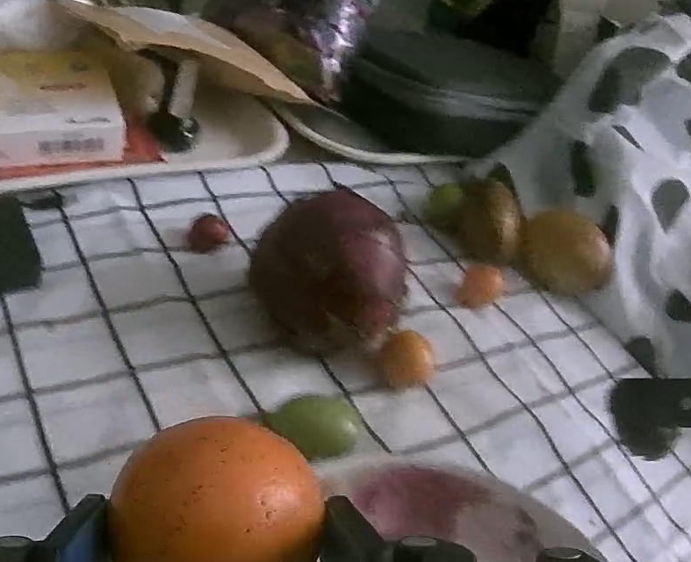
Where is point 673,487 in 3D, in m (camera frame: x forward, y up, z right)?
(0.334, -0.111, 0.197)

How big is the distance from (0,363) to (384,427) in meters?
0.178

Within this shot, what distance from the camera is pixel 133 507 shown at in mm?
120

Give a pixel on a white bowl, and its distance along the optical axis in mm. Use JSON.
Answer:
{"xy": [557, 523], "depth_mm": 248}

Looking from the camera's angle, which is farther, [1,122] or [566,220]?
[566,220]

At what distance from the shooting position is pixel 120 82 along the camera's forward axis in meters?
0.432

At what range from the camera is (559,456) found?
1.059 ft

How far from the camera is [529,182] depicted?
0.498m

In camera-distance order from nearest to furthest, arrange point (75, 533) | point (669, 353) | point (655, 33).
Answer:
point (75, 533)
point (669, 353)
point (655, 33)

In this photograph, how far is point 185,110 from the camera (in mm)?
456

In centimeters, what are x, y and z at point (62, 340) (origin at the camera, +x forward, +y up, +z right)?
(27.8, -2.6, -12.8)

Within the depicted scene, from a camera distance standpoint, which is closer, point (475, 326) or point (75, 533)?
point (75, 533)

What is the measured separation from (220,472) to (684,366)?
395mm

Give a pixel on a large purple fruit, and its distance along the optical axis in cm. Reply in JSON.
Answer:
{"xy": [333, 269], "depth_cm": 28.1}

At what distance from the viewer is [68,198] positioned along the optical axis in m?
0.351

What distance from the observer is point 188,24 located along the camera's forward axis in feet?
1.414

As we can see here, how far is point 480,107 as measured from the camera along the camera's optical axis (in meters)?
0.488

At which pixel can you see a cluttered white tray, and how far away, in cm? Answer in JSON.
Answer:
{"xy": [223, 154], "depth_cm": 43.8}

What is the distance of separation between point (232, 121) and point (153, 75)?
0.227 ft

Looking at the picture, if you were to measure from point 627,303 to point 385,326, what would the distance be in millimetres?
220
